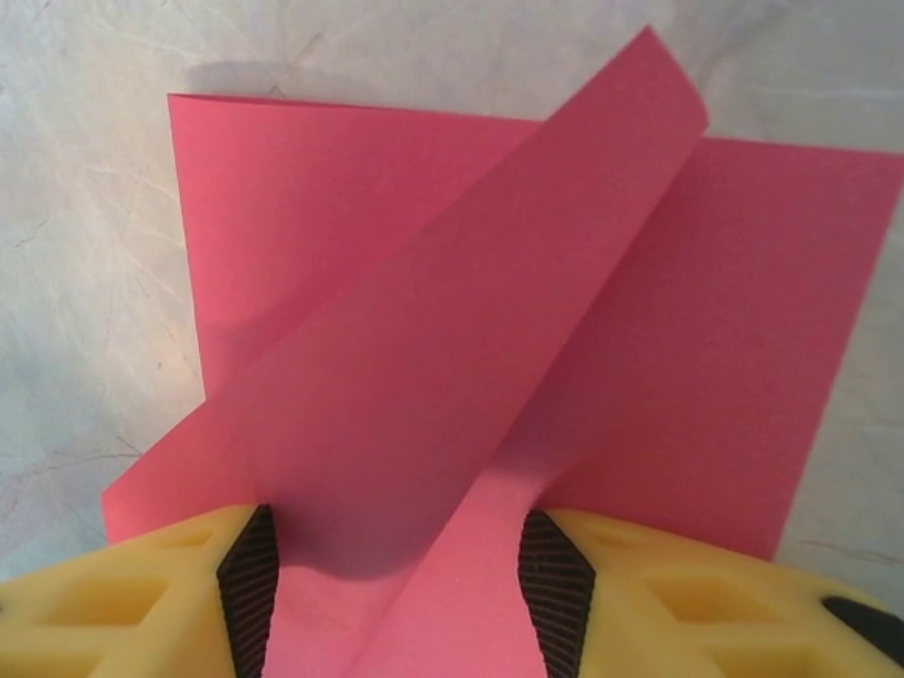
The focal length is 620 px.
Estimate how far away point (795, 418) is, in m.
0.068
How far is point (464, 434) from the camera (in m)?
0.083
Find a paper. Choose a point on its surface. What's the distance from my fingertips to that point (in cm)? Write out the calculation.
Where the fingertips would meet: pixel (404, 535), depth ~ 9.3 cm
Paper: pixel (396, 267), depth ~ 7.9 cm
Ahead = object depth - fingertip depth = 7.9 - 9.3 = -1.4 cm
Right of the fingertips ~ -0.1 cm
Down from the fingertips ~ -3.9 cm
Straight-line distance = sqrt(ahead**2 + right**2 + down**2) = sqrt((-1.4)**2 + (-0.1)**2 + (-3.9)**2) = 4.1 cm
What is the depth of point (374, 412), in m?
0.084
